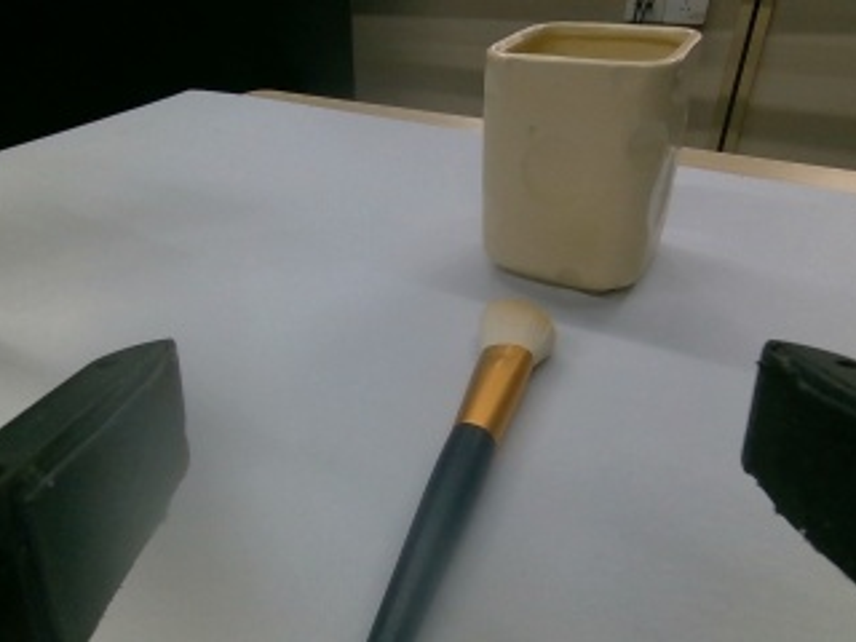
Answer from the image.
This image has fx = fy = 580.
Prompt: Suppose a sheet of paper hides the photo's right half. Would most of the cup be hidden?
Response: yes

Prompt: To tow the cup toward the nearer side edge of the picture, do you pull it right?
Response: yes

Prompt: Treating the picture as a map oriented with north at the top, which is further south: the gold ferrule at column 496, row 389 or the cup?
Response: the gold ferrule

